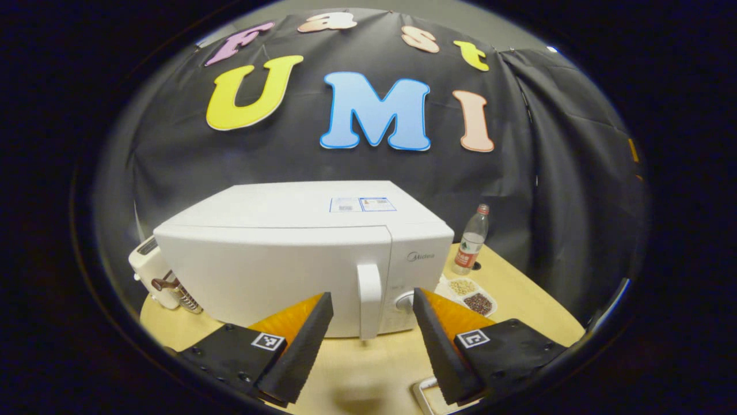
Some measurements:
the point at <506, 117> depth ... 56.1 cm
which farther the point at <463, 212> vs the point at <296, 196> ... the point at <463, 212>
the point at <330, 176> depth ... 54.4 cm
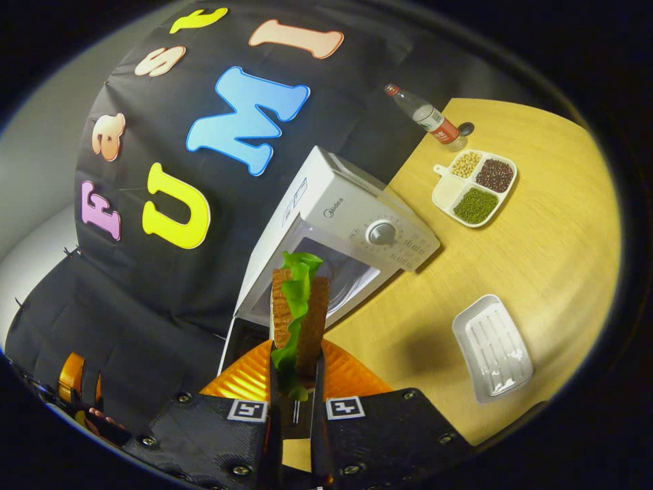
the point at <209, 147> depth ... 53.3 cm
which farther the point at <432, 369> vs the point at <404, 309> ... the point at <404, 309>
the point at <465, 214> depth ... 33.2 cm
